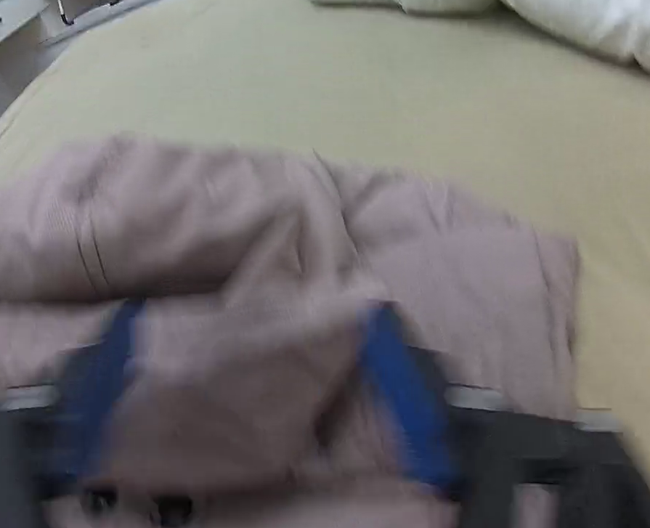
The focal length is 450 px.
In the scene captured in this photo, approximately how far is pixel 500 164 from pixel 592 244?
123 mm

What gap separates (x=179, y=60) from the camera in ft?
2.462

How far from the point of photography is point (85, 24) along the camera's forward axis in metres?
1.756

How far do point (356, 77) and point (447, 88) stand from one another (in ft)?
0.432

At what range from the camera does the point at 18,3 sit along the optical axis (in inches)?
58.87

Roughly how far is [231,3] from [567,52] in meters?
0.831

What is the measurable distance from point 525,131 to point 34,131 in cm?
87.1

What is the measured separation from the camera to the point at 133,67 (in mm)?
802

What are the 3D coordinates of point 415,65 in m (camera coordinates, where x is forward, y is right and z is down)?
(0.532, 0.127, -0.253)

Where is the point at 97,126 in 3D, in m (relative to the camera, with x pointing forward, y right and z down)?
(0.655, -0.385, -0.229)

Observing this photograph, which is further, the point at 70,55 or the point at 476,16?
the point at 70,55

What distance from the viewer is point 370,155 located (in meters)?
0.437

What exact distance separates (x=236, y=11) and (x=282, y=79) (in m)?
0.458

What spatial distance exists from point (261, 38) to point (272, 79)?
0.192 metres

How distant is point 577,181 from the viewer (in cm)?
34.4

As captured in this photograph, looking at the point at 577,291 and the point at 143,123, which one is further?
the point at 143,123

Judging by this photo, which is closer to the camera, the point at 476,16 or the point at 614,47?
the point at 614,47

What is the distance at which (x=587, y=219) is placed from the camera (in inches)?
12.49

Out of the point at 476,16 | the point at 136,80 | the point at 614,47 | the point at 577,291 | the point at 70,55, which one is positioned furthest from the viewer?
the point at 70,55

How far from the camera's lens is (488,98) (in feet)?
1.472

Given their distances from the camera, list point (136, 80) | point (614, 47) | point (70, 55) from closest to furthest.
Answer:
point (614, 47)
point (136, 80)
point (70, 55)

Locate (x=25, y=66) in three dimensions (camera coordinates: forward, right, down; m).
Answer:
(1.905, -1.688, -1.087)

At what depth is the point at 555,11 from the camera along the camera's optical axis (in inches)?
15.73
